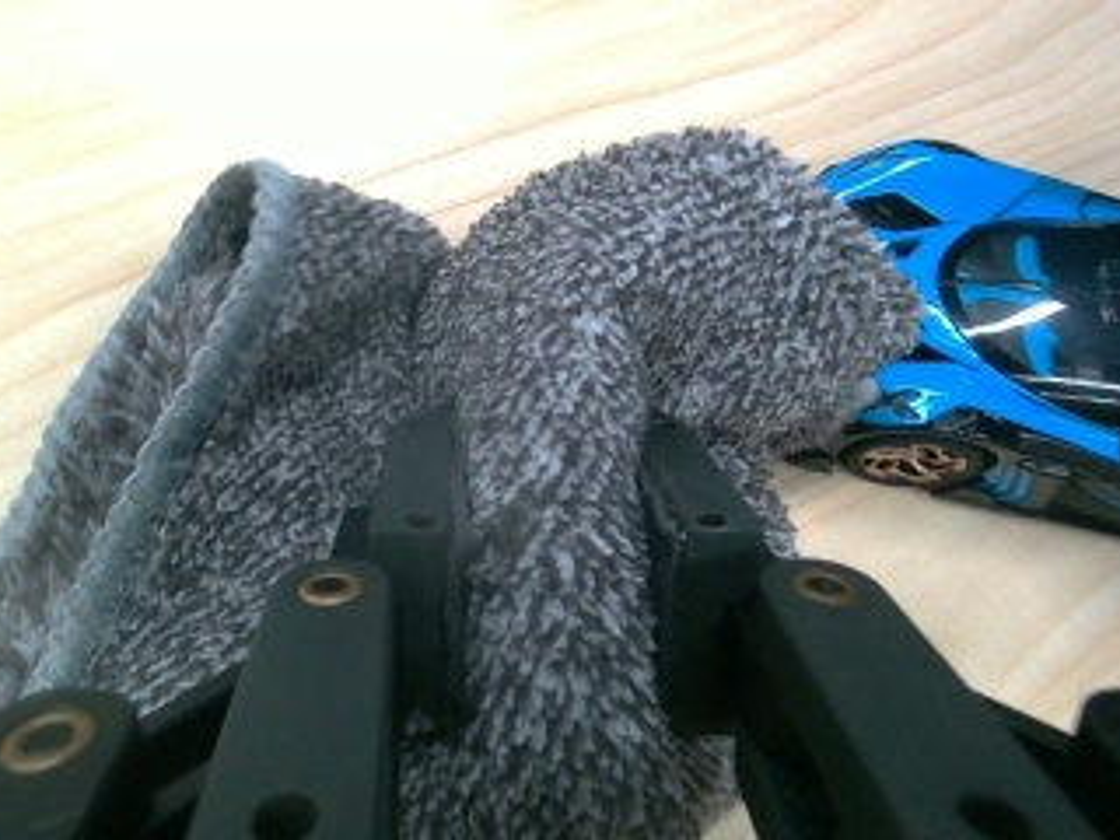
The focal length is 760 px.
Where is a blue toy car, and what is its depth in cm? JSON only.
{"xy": [1037, 414], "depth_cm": 12.8}
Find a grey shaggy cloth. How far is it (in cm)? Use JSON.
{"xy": [670, 285], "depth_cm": 8.3}
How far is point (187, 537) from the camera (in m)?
0.09
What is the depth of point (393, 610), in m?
0.06
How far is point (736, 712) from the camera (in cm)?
6.9
